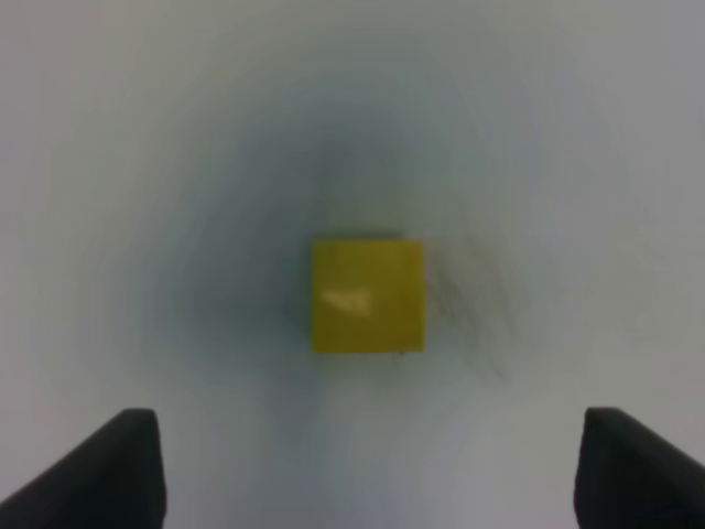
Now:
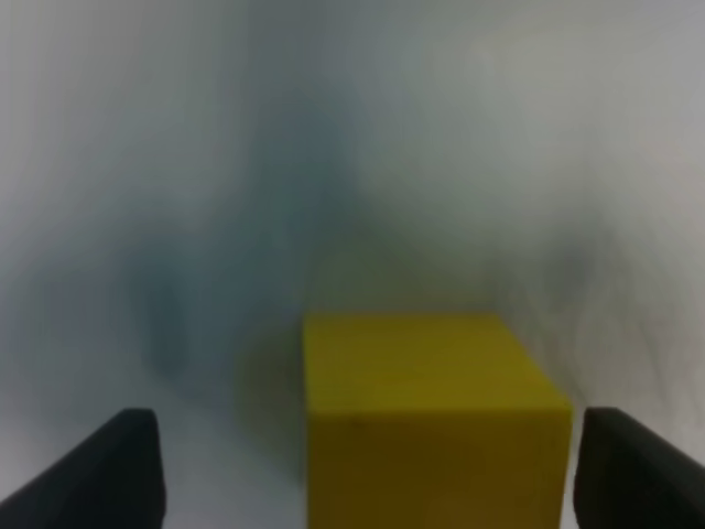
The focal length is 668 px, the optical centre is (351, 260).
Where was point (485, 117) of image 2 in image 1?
[403, 130]
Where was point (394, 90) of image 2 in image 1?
[360, 118]
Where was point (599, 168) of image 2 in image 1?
[461, 154]
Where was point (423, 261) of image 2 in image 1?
[378, 201]
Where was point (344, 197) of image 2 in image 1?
[337, 169]
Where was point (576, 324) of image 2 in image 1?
[458, 235]
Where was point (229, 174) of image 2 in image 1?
[283, 157]
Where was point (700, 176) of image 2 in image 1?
[511, 158]
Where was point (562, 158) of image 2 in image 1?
[442, 149]
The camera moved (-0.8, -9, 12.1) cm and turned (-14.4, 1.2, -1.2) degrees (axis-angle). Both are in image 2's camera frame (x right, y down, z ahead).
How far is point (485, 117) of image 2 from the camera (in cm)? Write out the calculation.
Match in image 1: (403, 130)
Lens distortion: small
Without the rotation = (403, 130) rotated by (14.4, -1.2, 1.2) degrees = (398, -56)
Parallax in y = -56 - 117 = -173 px
Pixels from centre = -56 - 260 = -316 px
Depth = (focal length * move down - pixels from centre * move ahead) / parallax = (668 * (-9) - (-316) * 12.1) / (-173) = (-6012 - (-3823.6)) / (-173) = -2188.4 / (-173) = 12.6 cm
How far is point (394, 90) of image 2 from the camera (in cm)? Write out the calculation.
Match in image 1: (360, 118)
Lens distortion: small
Without the rotation = (360, 118) rotated by (14.4, -1.2, 1.2) degrees = (351, -71)
Parallax in y = -71 - 90 = -161 px
Pixels from centre = -71 - 260 = -331 px
Depth = (focal length * move down - pixels from centre * move ahead) / parallax = (668 * (-9) - (-331) * 12.1) / (-161) = (-6012 - (-4005.1)) / (-161) = -2006.9 / (-161) = 12.5 cm
